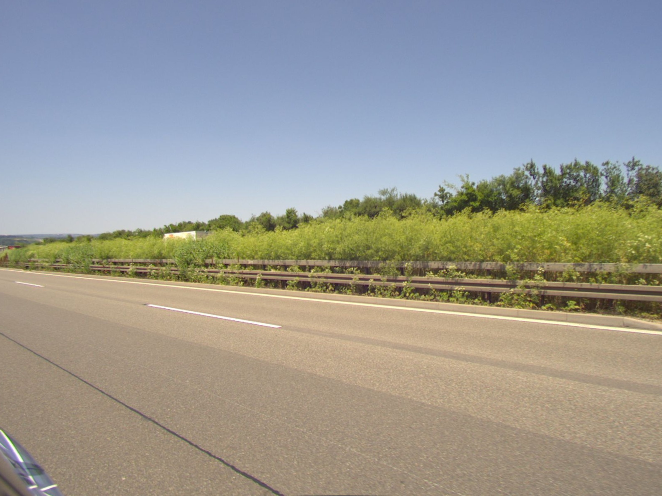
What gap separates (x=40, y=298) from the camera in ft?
51.0

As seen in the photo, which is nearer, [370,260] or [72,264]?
[370,260]

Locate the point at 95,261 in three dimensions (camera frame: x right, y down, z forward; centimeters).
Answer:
(-1663, 90, 2970)

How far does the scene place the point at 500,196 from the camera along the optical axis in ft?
117

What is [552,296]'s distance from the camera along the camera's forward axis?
9.20 meters

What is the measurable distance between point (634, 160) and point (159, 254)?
3275 cm

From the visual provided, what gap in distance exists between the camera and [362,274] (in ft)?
43.2

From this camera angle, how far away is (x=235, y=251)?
18.3 m

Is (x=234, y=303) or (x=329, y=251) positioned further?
(x=329, y=251)

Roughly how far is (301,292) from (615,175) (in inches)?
1105

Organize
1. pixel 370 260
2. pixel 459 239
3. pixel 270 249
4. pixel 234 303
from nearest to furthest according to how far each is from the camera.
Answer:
1. pixel 459 239
2. pixel 234 303
3. pixel 370 260
4. pixel 270 249

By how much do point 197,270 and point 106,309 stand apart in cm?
793

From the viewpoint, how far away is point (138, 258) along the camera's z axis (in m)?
25.0

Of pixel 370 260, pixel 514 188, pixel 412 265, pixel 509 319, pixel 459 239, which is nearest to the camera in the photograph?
pixel 509 319

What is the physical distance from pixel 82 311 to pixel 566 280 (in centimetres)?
1218

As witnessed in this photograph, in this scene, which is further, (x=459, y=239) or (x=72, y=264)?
(x=72, y=264)

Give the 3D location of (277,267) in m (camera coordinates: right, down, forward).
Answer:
(-2.10, 0.75, 16.26)

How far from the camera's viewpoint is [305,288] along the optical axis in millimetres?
14741

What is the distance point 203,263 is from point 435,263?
38.5ft

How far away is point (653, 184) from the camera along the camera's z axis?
28.4 meters

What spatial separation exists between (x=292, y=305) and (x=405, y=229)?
4.03 meters

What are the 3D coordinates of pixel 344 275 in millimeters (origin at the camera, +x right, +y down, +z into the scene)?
(449, 890, 13723)

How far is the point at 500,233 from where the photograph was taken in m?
10.6
